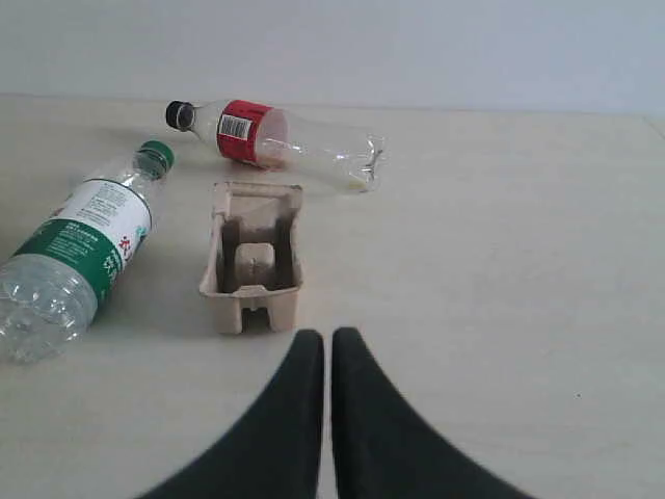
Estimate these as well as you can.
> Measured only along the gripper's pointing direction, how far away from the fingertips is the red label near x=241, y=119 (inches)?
To be level with the red label near x=241, y=119, the gripper must still advance 16.2 in.
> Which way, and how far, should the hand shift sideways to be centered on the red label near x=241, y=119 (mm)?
The lateral shift required before the jaws line up with the red label near x=241, y=119 is 83 mm to the left.
